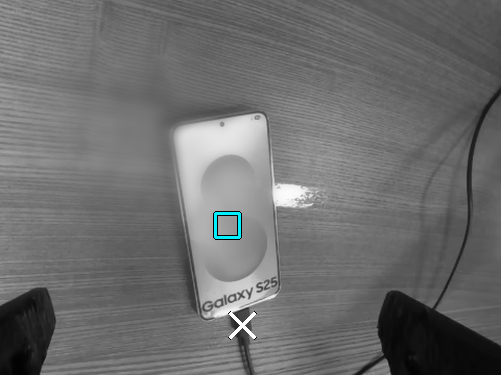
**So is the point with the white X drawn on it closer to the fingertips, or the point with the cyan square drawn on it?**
point with the cyan square drawn on it

